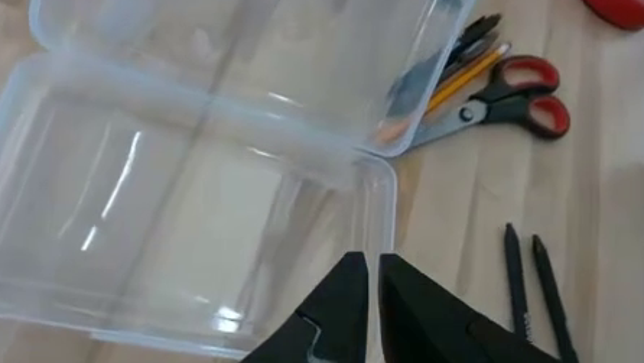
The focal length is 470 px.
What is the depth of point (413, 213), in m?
0.308
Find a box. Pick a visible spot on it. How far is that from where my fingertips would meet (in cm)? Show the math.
Where the fingertips would meet: at (373, 272), depth ~ 11.0 cm
Box: at (211, 158), depth ~ 26.3 cm
Ahead = object depth - fingertip depth = 26.3 - 11.0 = 15.3 cm
Right of the fingertips ~ -7.7 cm
Down from the fingertips ~ -3.7 cm
Total distance = sqrt(ahead**2 + right**2 + down**2) = sqrt(15.3**2 + (-7.7)**2 + (-3.7)**2) = 17.5 cm
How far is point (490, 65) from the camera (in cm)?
37.6
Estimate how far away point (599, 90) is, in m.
0.428
